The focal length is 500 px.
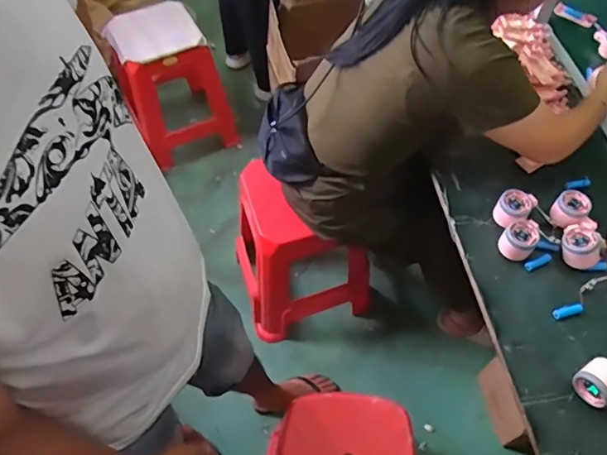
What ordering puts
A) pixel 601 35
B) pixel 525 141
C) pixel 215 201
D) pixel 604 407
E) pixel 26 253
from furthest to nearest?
pixel 215 201 > pixel 601 35 > pixel 525 141 > pixel 604 407 > pixel 26 253

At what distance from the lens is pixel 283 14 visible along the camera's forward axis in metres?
1.440

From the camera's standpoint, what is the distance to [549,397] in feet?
2.436

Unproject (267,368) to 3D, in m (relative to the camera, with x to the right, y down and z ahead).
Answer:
(-0.100, 0.389, 1.392)

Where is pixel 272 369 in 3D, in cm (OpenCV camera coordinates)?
(-8.4, 39.3, 139.7)

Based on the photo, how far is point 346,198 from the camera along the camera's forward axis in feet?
3.406

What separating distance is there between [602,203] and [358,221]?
48.9 cm

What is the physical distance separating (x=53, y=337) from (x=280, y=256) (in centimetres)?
81.6

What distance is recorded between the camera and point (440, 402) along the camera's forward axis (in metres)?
1.440

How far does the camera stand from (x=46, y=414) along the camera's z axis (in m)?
0.532

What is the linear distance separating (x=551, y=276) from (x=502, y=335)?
14.8cm

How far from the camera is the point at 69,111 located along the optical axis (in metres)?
0.391

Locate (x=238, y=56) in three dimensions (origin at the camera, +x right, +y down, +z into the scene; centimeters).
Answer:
(-24.0, -63.9, 189.0)

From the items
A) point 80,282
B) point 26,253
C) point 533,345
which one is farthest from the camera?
point 533,345

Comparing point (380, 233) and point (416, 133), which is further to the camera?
point (380, 233)

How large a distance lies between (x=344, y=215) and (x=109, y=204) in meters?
0.687

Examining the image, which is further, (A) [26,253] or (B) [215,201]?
(B) [215,201]

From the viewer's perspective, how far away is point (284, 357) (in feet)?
4.790

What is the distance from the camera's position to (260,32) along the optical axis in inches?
64.45

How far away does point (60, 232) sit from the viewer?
0.388 metres

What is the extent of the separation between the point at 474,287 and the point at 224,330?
0.462 metres

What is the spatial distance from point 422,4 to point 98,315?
2.143 ft

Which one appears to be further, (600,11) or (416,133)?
(600,11)
